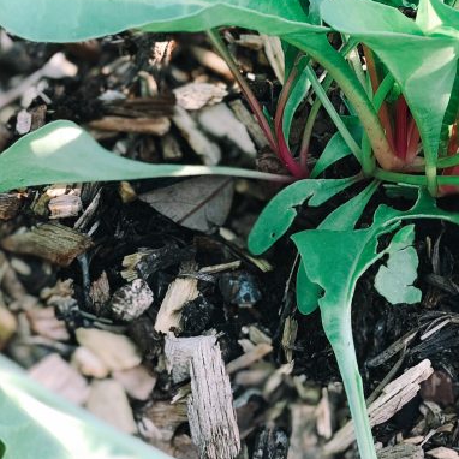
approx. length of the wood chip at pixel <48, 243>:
1.1 inches
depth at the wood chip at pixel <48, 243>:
18.9 inches
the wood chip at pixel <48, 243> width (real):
0.5 inches
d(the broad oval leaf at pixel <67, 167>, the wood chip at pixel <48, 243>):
2.5 inches
